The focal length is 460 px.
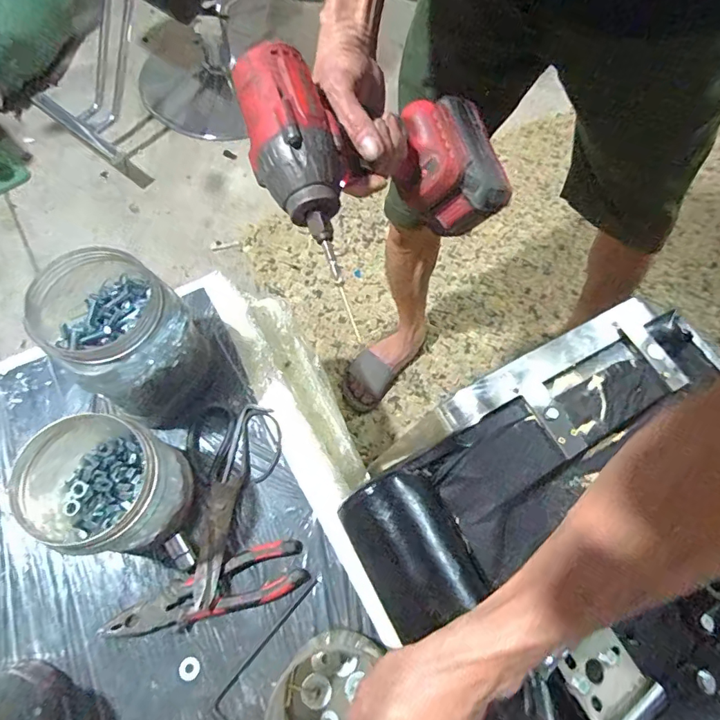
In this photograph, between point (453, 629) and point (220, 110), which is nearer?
point (453, 629)

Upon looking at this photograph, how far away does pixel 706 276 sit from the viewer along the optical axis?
1.255 metres

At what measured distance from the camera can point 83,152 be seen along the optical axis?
1.350 meters

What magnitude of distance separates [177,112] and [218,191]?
1.098ft

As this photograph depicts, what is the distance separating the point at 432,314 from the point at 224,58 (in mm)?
1033

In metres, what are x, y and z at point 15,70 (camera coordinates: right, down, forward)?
(-0.948, -0.798, 1.255)

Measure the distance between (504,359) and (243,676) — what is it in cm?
88.3

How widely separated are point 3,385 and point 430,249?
2.141ft

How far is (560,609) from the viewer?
0.828 feet

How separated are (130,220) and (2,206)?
1.136ft

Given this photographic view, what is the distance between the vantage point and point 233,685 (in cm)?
44.9

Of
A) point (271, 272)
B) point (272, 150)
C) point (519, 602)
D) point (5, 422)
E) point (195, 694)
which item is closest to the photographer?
point (519, 602)

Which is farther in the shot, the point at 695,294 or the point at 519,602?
the point at 695,294

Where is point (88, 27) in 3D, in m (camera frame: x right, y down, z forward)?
(-0.875, -1.072, 1.472)

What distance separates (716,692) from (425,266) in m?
0.672

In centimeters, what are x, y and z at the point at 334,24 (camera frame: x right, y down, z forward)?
(-2.1, -27.1, 36.8)

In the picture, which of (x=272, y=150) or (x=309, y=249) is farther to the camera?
(x=309, y=249)

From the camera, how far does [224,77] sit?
1.404 metres

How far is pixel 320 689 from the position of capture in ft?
1.468

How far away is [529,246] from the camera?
4.219 ft

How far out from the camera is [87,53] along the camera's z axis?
1485 millimetres

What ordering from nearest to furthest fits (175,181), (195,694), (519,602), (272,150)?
(519,602) → (272,150) → (195,694) → (175,181)

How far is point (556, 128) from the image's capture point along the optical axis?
4.768 feet
